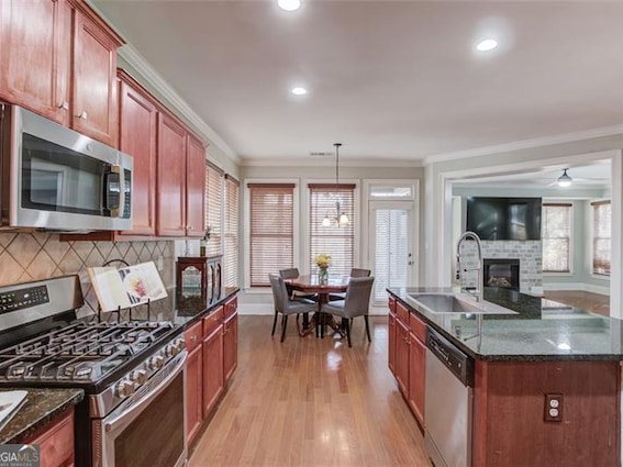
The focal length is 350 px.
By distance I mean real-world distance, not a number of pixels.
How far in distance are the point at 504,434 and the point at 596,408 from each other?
1.38 feet

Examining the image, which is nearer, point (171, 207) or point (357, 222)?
point (171, 207)

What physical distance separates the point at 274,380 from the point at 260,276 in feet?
9.59

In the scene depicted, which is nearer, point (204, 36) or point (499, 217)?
point (204, 36)

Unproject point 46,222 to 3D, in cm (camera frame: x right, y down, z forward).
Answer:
(-97, -4, 133)

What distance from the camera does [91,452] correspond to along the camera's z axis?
4.04 ft

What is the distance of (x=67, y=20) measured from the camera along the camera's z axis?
1550 millimetres

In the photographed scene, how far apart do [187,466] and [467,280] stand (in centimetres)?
606

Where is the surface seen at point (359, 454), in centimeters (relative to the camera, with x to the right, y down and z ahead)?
(32, 144, 230)

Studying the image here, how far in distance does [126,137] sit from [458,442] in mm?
2391

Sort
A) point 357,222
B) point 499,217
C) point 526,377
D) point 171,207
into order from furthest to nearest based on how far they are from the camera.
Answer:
1. point 499,217
2. point 357,222
3. point 171,207
4. point 526,377

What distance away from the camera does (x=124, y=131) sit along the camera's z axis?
2038mm

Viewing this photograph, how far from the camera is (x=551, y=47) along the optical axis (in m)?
2.32

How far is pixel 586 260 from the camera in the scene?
8.88m

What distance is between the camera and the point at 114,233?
1933mm

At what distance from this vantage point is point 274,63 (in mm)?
2637

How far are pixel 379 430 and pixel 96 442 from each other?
1.96m

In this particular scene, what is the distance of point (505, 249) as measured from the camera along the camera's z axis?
839cm

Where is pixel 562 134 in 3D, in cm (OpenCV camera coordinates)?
(318, -125, 439)

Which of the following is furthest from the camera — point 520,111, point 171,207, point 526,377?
point 520,111

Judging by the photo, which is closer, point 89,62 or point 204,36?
point 89,62

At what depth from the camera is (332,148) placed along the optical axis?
5.31 metres

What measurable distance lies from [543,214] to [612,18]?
806cm
